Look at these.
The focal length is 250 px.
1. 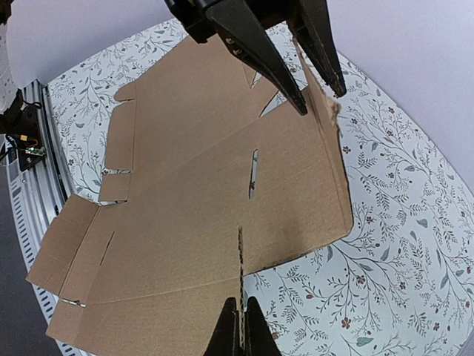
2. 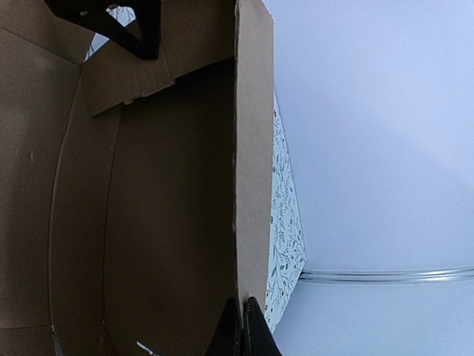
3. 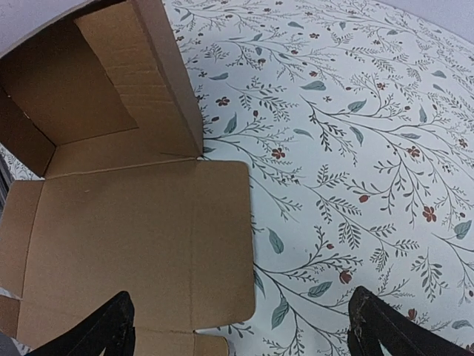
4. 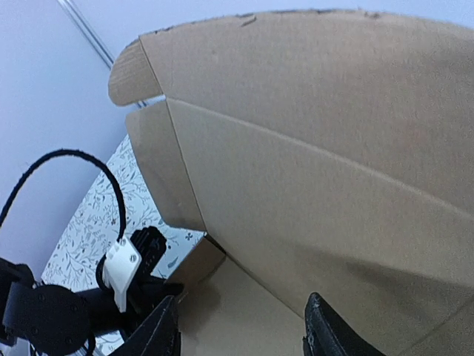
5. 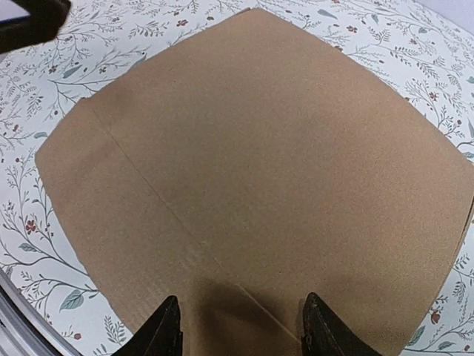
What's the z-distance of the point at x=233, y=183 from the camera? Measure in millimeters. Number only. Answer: 187
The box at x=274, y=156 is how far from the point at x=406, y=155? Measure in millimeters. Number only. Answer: 123
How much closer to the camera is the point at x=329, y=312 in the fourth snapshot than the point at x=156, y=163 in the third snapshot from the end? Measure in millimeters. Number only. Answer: 208
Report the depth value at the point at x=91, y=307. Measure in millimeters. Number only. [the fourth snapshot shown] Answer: 208
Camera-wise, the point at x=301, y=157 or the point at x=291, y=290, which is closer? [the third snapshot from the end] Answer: point at x=291, y=290
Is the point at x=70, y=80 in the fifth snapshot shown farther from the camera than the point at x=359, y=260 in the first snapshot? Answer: no
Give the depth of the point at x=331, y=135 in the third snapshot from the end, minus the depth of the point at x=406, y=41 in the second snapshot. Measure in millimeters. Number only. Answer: -191
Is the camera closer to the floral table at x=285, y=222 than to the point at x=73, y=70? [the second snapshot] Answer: no
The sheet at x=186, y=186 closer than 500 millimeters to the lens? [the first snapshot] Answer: yes
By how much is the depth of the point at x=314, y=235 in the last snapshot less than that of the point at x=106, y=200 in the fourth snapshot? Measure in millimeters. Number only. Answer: 441
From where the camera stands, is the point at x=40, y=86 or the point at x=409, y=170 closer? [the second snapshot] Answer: point at x=40, y=86
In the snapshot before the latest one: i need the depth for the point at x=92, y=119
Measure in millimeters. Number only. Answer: 737
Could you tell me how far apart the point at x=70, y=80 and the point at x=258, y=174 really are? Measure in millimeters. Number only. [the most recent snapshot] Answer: 284
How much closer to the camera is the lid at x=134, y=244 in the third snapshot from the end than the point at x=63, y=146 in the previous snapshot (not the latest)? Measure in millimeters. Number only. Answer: 406
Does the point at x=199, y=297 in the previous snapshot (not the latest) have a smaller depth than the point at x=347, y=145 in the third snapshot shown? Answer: no
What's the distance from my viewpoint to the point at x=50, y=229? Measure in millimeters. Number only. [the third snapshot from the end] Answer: 267
